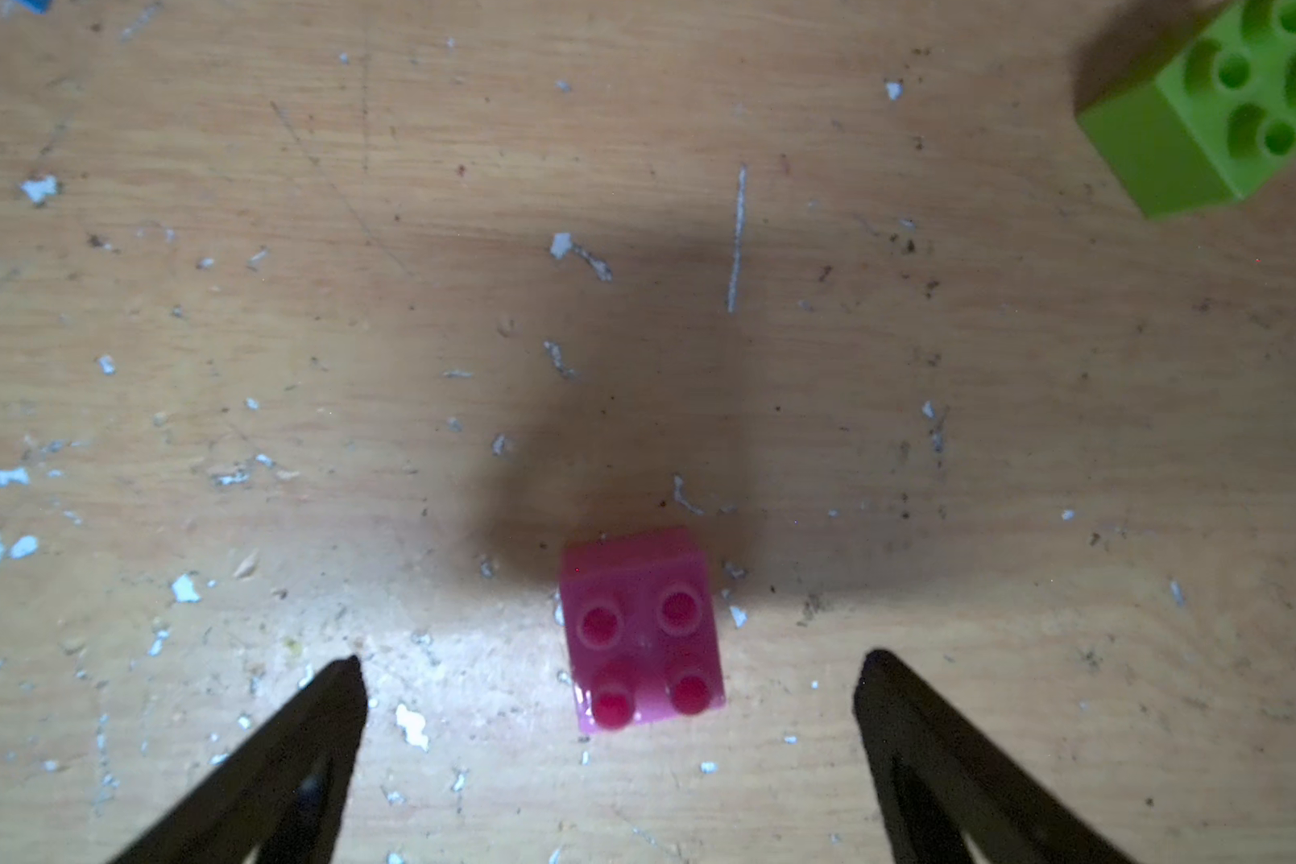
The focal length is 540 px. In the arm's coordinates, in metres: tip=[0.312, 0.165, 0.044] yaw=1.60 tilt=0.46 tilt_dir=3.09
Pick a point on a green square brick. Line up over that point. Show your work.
Green square brick: at (1220, 107)
Spot straight below the gripper: (594, 650)
Offset right in the image ≈ 0.131 m
Offset up in the image ≈ 0.104 m
Image right, in the arm's axes = (cos(yaw), sin(yaw)) = (cos(1.60), sin(1.60)) = (-0.029, 1.000)
Image up, in the arm's axes = (-sin(yaw), cos(yaw)) = (-1.000, -0.029)
Move = offset right × image right + offset up × image up = 0.131 × (-0.029, 1.000) + 0.104 × (-1.000, -0.029) = (-0.108, 0.128) m
Target = tip + move = (0.312, 0.165) + (-0.108, 0.128) = (0.204, 0.293) m
Length of the move = √((-0.108)² + 0.128²) = 0.167 m
Lined up to begin with (within 0.02 m)? 0.167 ≥ 0.02, so no
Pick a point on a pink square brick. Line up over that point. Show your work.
Pink square brick: at (642, 634)
Spot straight below the gripper: (594, 650)
Offset right in the image ≈ 0.010 m
Offset up in the image ≈ 0.001 m
Image right, in the arm's axes = (cos(yaw), sin(yaw)) = (cos(1.60), sin(1.60)) = (-0.029, 1.000)
Image up, in the arm's axes = (-sin(yaw), cos(yaw)) = (-1.000, -0.029)
Move = offset right × image right + offset up × image up = 0.010 × (-0.029, 1.000) + 0.001 × (-1.000, -0.029) = (-0.001, 0.010) m
Target = tip + move = (0.312, 0.165) + (-0.001, 0.010) = (0.311, 0.175) m
Length of the move = √((-0.001)² + 0.010²) = 0.010 m
Lined up to begin with (within 0.02 m)? 0.010 < 0.02, so yes
